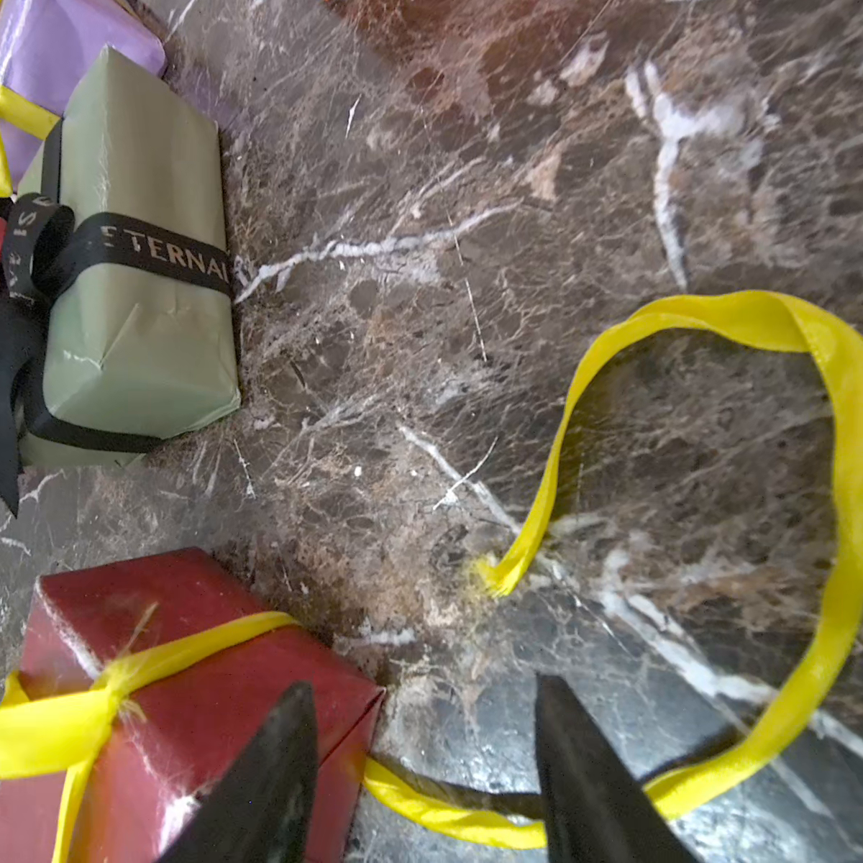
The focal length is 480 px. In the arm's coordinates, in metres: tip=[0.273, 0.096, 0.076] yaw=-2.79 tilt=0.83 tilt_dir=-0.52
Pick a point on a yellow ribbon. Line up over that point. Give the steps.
Yellow ribbon: pixel (857, 462)
Spot straight below the gripper: (554, 630)
Gap right in the image ≈ 0.074 m
Gap up in the image ≈ 0.044 m
Image right, in the arm's axes = (cos(yaw), sin(yaw)) = (cos(-2.79), sin(-2.79)) = (-0.939, -0.344)
Image up, in the arm's axes = (-sin(yaw), cos(yaw)) = (0.344, -0.939)
Move = gap right × image right + gap up × image up = 0.074 × (-0.939, -0.344) + 0.044 × (0.344, -0.939) = (-0.054, -0.067) m
Target = tip + move = (0.273, 0.096) + (-0.054, -0.067) = (0.219, 0.029) m
Length of the move = √((-0.054)² + (-0.067)²) = 0.086 m
Lined up already (within 0.02 m)? 0.086 ≥ 0.02, so no
